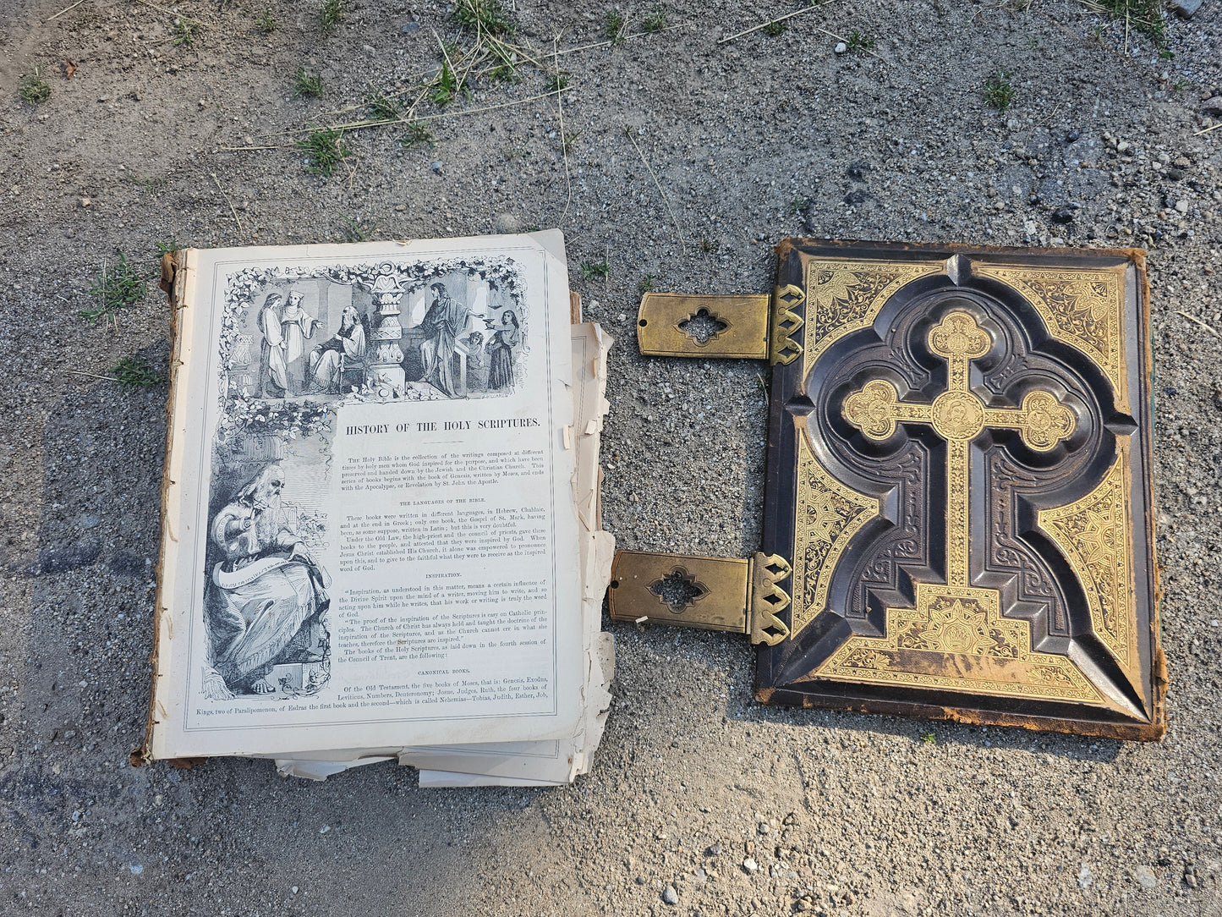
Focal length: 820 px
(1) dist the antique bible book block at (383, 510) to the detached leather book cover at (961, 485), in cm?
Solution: Approximately 36.8 cm.
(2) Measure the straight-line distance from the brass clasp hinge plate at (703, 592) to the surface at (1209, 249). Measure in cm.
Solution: About 41.4 cm apart.
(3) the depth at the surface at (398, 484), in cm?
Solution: About 51.2 cm from the camera.
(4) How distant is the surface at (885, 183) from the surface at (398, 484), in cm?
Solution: I'd say 38.7 cm.
